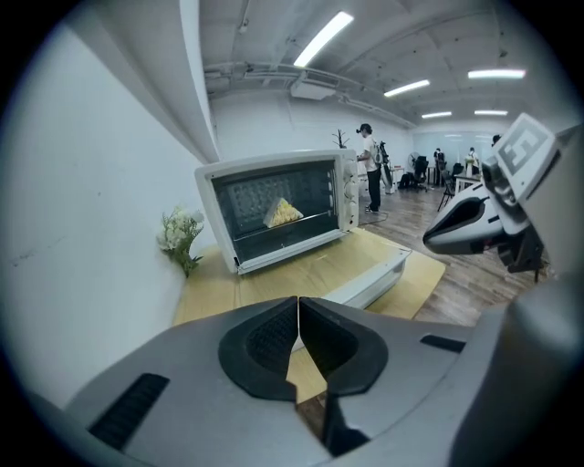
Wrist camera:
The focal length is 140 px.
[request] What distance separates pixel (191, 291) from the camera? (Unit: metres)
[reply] Its depth is about 0.3 metres.
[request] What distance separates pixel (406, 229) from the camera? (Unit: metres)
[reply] Its depth is about 1.8 metres.
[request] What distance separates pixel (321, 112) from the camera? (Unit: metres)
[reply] Its depth is about 3.0 metres.
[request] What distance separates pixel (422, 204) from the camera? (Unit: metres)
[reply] Its depth is about 2.6 metres.
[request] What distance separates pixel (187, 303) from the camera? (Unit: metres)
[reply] Its depth is about 0.3 metres.
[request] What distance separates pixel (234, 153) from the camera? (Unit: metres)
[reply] Its depth is about 2.6 metres.
